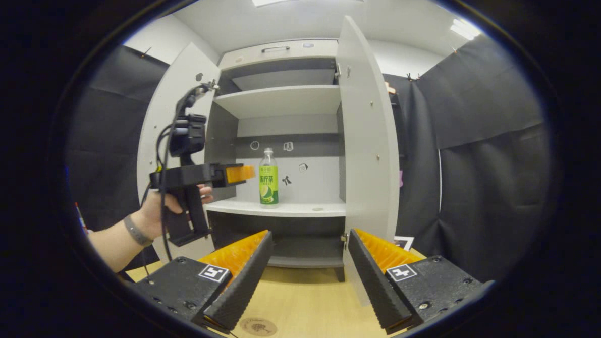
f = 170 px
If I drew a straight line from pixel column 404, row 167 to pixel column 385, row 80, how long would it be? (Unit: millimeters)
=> 752
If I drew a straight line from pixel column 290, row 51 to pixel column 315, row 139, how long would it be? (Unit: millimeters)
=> 460
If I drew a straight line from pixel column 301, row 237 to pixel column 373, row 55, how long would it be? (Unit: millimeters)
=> 847
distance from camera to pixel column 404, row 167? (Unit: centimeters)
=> 87.7
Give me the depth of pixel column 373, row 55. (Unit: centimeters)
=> 19.1
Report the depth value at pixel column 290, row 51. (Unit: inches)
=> 17.8
